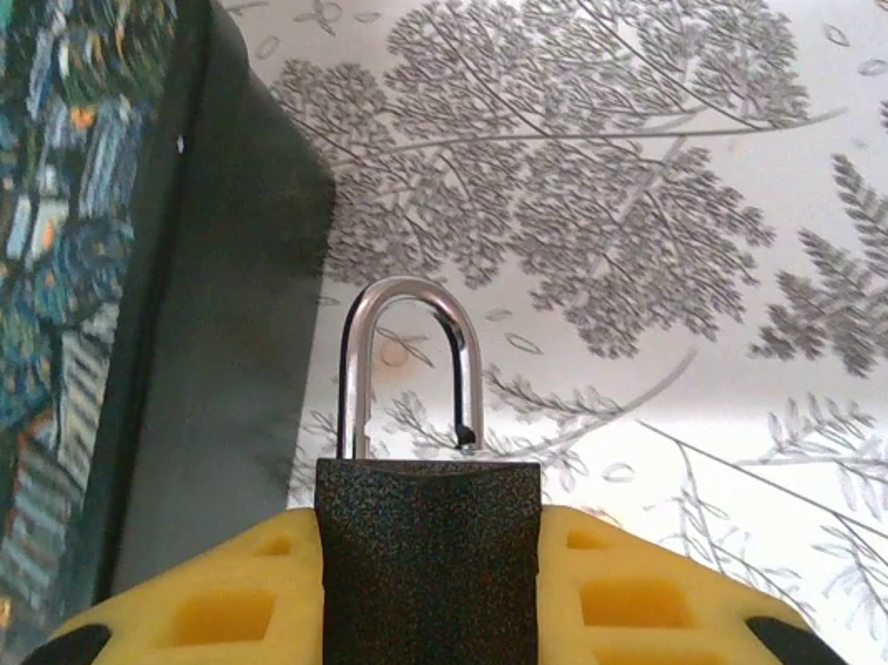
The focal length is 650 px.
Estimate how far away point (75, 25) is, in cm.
9.3
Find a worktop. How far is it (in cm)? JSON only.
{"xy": [679, 150], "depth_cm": 16.6}
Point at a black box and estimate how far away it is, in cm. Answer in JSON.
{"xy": [213, 316], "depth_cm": 10.6}
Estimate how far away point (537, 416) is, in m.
0.162
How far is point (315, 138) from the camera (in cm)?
17.8
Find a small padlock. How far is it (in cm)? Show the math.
Pixel: (428, 564)
Edges: (316, 482), (539, 482)
Apparent span = 539 - 316 = 223 px
Actual span ~ 3.0 cm
Distance from the camera = focal length * actual span / apparent span = 650 * 3.0 / 223 = 8.7 cm
